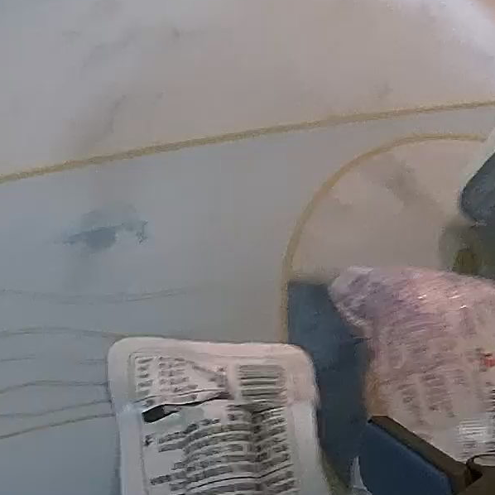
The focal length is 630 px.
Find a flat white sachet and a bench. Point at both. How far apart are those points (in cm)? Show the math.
Flat white sachet: pixel (223, 460), depth ≈ 18.2 cm
Bench: pixel (3, 71), depth ≈ 31.4 cm
Gap in the image plane ≈ 19.7 cm
Depth gap = 31.4 − 18.2 = 13.2 cm
Straight-line distance = √(gap in the image plane² + depth gap²) = √(19.7² + 13.2²) = 23.7 cm
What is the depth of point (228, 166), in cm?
28.1
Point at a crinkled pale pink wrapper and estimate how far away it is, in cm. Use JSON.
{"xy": [442, 361], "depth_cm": 17.7}
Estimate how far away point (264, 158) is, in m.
0.286
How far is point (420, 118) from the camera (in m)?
0.314
